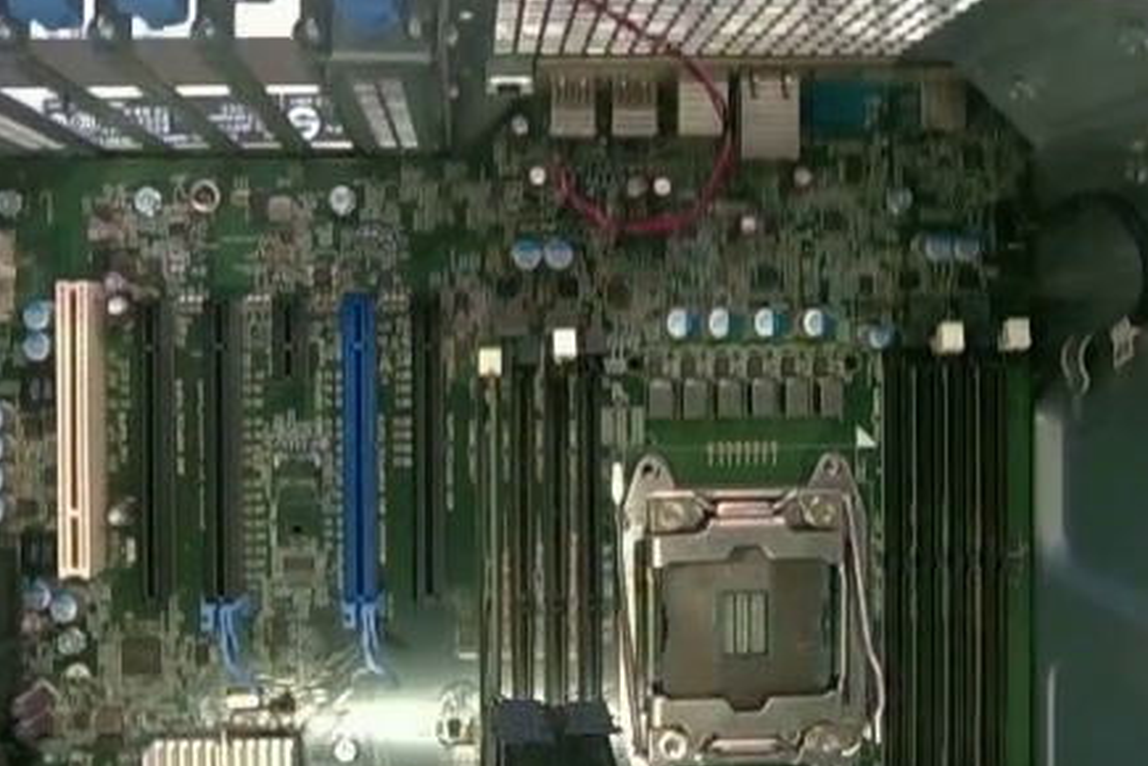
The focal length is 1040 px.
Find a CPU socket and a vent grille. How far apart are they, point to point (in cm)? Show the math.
CPU socket: pixel (750, 645), depth ≈ 32.1 cm
Vent grille: pixel (716, 6), depth ≈ 24.5 cm
Difference across the image ≈ 17.5 cm
Depth difference = 32.1 - 24.5 = 7.6 cm
Distance = sqrt(difference across the image^2 + depth difference^2) = sqrt(17.5^2 + 7.6^2) = 19.1 cm
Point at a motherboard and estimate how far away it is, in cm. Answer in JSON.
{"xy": [376, 447], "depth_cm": 31.7}
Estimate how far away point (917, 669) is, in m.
0.32
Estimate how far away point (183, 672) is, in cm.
31.8
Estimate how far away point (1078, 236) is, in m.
0.30
